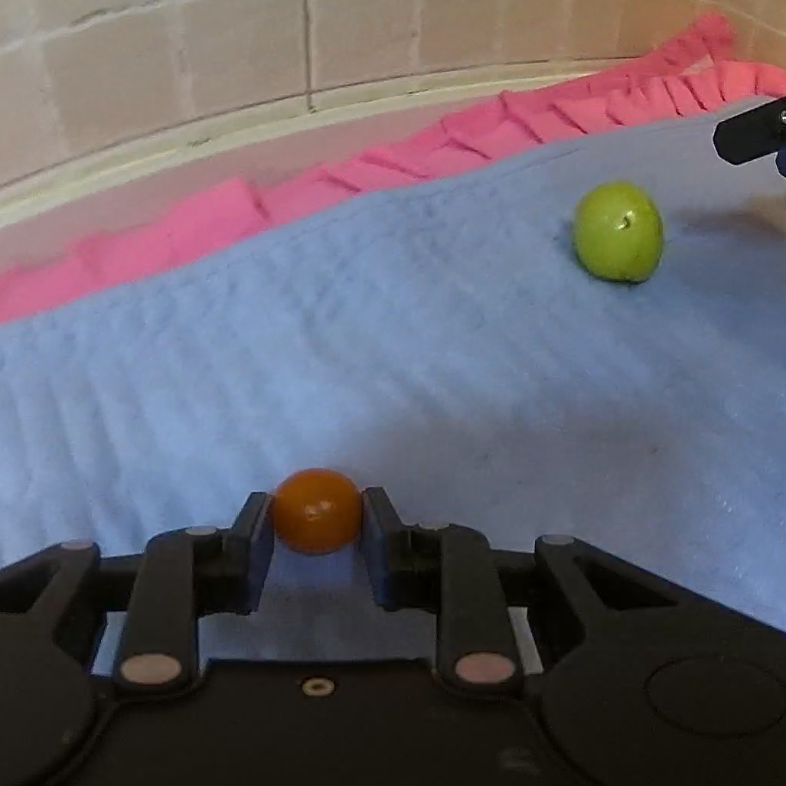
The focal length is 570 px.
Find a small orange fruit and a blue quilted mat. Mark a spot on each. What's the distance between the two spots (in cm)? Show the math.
Small orange fruit: pixel (316, 511), depth ≈ 13.2 cm
Blue quilted mat: pixel (237, 383), depth ≈ 20.8 cm
Gap across the image ≈ 4.0 cm
Depth gap = 20.8 - 13.2 = 7.6 cm
Straight-line distance = √(gap across the image² + depth gap²) = √(4.0² + 7.6²) = 8.6 cm
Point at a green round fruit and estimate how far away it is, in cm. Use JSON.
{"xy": [617, 229], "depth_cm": 22.7}
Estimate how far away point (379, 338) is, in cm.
22.0
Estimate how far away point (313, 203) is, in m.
0.283
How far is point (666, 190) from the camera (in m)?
0.304
